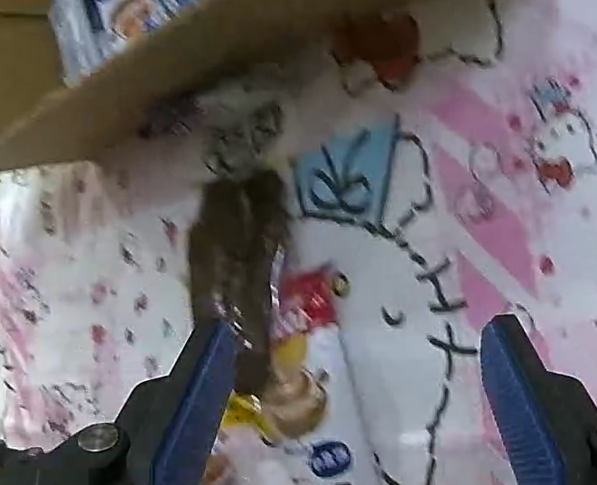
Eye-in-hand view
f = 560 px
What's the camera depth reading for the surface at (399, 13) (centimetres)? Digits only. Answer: 20.3
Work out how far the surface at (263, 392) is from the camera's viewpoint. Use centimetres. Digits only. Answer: 21.1
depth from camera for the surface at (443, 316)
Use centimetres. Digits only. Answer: 18.4
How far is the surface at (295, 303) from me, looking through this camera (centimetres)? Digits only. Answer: 21.5
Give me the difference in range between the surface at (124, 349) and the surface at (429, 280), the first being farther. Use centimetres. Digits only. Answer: 9.8
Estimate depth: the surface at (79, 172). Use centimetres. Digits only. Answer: 32.6
